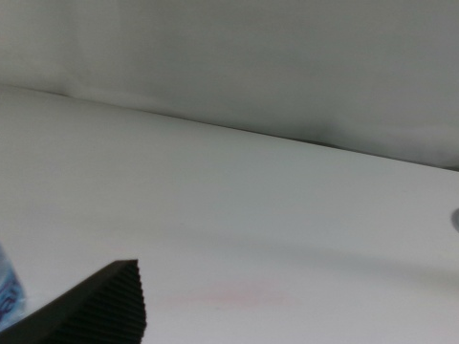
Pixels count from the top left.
- Which way is the bottle from the hand, and how far along each of the hand's axes?
1: left: 9.7 inches / up: 5.9 inches / forward: 7.9 inches 2: right: 9.7 inches / down: 5.9 inches / forward: 7.9 inches 3: left: 9.7 inches / down: 5.9 inches / forward: 7.9 inches 4: right: 9.7 inches / up: 5.9 inches / forward: 7.9 inches
- 3
